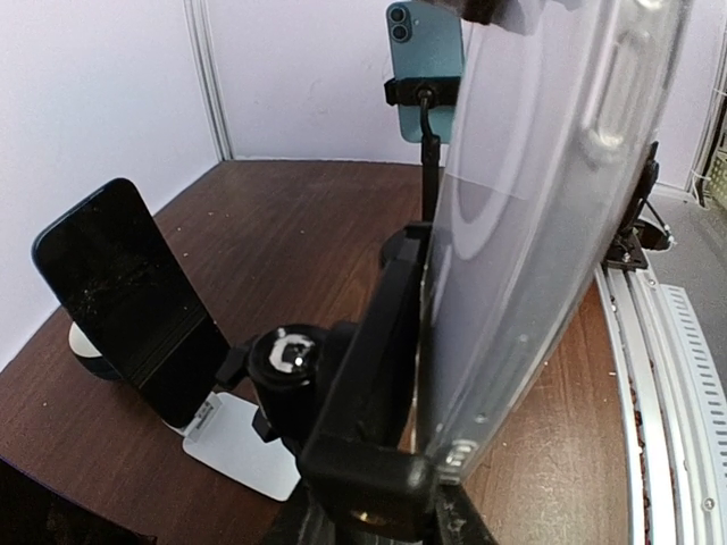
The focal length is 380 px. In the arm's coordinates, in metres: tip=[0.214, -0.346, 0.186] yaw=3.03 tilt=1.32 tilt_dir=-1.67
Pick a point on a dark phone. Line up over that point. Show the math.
Dark phone: at (105, 258)
Where the gripper would land: (377, 482)
Gap right in the image ~ -0.141 m
Gap up in the image ~ 0.098 m
Image right, in the arm's axes = (cos(yaw), sin(yaw)) = (cos(3.03), sin(3.03)) = (-0.994, 0.111)
Image up, in the arm's axes = (-sin(yaw), cos(yaw)) = (-0.111, -0.994)
Move = gap right * image right + gap up * image up = -0.141 * (-0.994, 0.111) + 0.098 * (-0.111, -0.994) = (0.129, -0.113) m
New position = tip + move = (0.214, -0.346) + (0.129, -0.113) = (0.343, -0.459) m
Distance to move = sqrt(0.129**2 + (-0.113)**2) = 0.171 m
Lined up before the move (within 0.02 m)? 0.171 >= 0.02, so no
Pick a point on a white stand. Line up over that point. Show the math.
White stand: at (220, 437)
Where the gripper would land: (377, 482)
Gap right in the image ~ -0.140 m
Gap up in the image ~ 0.099 m
Image right, in the arm's axes = (cos(yaw), sin(yaw)) = (cos(3.03), sin(3.03)) = (-0.994, 0.111)
Image up, in the arm's axes = (-sin(yaw), cos(yaw)) = (-0.111, -0.994)
Move = gap right * image right + gap up * image up = -0.140 * (-0.994, 0.111) + 0.099 * (-0.111, -0.994) = (0.128, -0.114) m
New position = tip + move = (0.214, -0.346) + (0.128, -0.114) = (0.342, -0.460) m
Distance to move = sqrt(0.128**2 + (-0.114)**2) = 0.171 m
Lined up before the move (within 0.02 m)? 0.171 >= 0.02, so no
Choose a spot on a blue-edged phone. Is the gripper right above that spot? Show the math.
Blue-edged phone: at (425, 33)
Where the gripper would land: (377, 482)
Gap right in the image ~ 0.051 m
Gap up in the image ~ 0.336 m
Image right, in the arm's axes = (cos(yaw), sin(yaw)) = (cos(3.03), sin(3.03)) = (-0.994, 0.111)
Image up, in the arm's axes = (-sin(yaw), cos(yaw)) = (-0.111, -0.994)
Move = gap right * image right + gap up * image up = 0.051 * (-0.994, 0.111) + 0.336 * (-0.111, -0.994) = (-0.088, -0.328) m
New position = tip + move = (0.214, -0.346) + (-0.088, -0.328) = (0.126, -0.674) m
Distance to move = sqrt((-0.088)**2 + (-0.328)**2) = 0.340 m
Lined up (within 0.02 m)? 0.340 >= 0.02, so no
